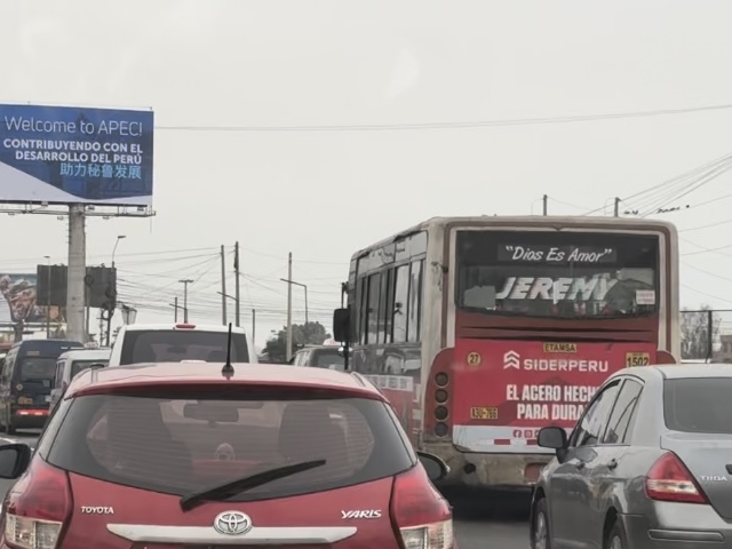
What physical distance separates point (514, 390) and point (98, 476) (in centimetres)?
1159

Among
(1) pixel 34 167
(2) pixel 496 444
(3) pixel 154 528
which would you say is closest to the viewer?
(3) pixel 154 528

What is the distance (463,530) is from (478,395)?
4.50 ft

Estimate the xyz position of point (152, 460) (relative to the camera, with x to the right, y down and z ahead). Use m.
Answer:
(-0.71, 0.62, 5.62)

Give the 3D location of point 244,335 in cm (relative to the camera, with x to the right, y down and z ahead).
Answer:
(-139, 70, 1930)

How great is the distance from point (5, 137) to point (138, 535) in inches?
2427

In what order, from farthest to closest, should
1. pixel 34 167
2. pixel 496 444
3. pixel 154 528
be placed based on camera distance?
pixel 34 167 > pixel 496 444 > pixel 154 528

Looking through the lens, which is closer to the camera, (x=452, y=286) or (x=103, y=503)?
(x=103, y=503)

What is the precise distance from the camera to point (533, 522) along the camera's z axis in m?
12.3

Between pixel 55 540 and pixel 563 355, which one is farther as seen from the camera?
pixel 563 355

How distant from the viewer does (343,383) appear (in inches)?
237

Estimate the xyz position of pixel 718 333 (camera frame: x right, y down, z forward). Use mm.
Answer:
(8624, 1454, 42281)

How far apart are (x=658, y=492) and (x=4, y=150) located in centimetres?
5829

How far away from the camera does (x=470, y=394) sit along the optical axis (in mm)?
16816

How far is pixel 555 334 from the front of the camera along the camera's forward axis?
1706 centimetres

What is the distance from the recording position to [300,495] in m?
5.53

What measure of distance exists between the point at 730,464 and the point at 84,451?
4.72 metres

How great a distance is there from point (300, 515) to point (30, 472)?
100cm

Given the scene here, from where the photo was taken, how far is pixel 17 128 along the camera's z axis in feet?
215

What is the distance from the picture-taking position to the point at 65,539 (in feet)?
17.8

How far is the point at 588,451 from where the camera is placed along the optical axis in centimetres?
1100

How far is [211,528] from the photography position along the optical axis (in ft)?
17.6

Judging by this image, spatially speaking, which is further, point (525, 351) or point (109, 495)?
point (525, 351)
